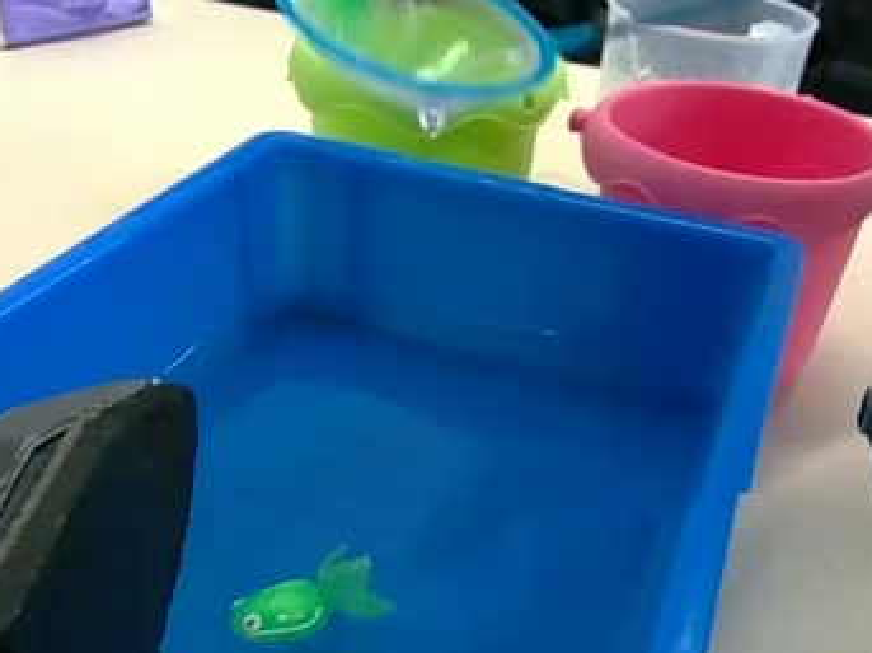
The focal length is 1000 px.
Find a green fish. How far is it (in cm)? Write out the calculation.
Location: (293, 608)
Endpoints: (250, 639), (368, 578)
Apparent span = √((368 - 250)² + (639 - 578)²) = 133 px
Actual span ≈ 3.5 cm
Depth = focal length · actual span / apparent span = 1000 · 3.5 / 133 = 26.3 cm
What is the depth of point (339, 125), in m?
0.374
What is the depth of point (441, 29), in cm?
40.7
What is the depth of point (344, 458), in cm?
30.6
